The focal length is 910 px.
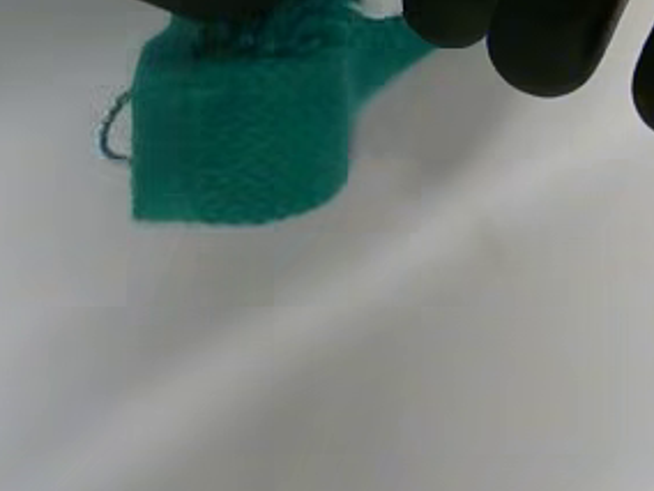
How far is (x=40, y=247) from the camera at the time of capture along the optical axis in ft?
0.66

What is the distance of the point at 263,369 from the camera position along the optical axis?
224 millimetres

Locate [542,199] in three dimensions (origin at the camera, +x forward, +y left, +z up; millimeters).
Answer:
(235, -57, 12)

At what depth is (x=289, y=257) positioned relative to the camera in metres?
0.22

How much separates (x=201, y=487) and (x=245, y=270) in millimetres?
53

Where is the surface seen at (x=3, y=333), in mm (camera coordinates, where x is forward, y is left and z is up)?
(205, 68, -18)

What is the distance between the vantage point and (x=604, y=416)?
0.847ft

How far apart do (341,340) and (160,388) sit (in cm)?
4.4

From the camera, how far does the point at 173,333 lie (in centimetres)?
21.5

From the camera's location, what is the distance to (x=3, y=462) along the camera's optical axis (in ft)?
0.70

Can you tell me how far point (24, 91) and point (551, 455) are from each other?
167 mm

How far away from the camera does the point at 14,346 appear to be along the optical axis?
0.21 m

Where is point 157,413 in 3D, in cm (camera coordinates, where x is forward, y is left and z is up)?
(21.9, 3.8, -3.7)

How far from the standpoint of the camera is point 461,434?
24.5cm

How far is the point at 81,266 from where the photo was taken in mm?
205

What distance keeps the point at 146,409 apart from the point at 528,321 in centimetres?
9.9
